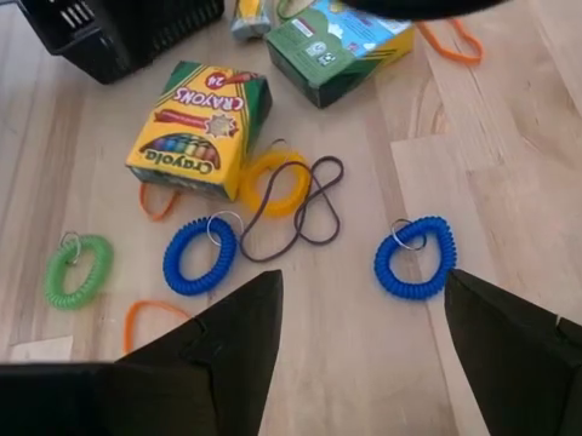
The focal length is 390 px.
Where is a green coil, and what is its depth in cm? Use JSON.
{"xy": [67, 302], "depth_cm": 26.3}
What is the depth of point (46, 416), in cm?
3.5
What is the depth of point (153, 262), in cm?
27.1
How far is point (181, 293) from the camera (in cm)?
25.5
